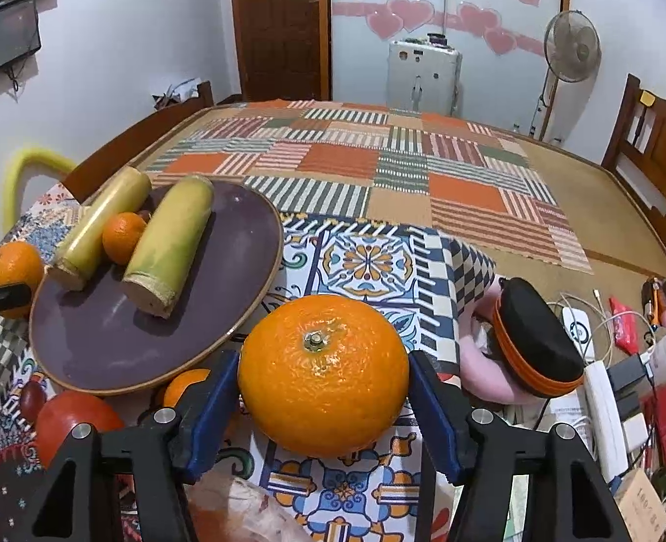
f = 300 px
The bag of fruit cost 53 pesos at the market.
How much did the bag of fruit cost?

The bag of fruit cost 53 pesos.

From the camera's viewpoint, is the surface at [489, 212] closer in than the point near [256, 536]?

No.

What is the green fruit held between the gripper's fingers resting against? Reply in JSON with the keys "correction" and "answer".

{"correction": "The fruit between the fingers is orange, not green.", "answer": "It rests against the gripper's two blue-padded fingers."}

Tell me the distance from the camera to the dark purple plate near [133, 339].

5.6 inches.

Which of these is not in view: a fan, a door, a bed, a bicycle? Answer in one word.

Bicycle

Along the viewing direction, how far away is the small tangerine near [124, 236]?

6.5 inches.

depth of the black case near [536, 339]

9.6 inches.

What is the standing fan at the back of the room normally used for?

It is used to move air and keep people cool.

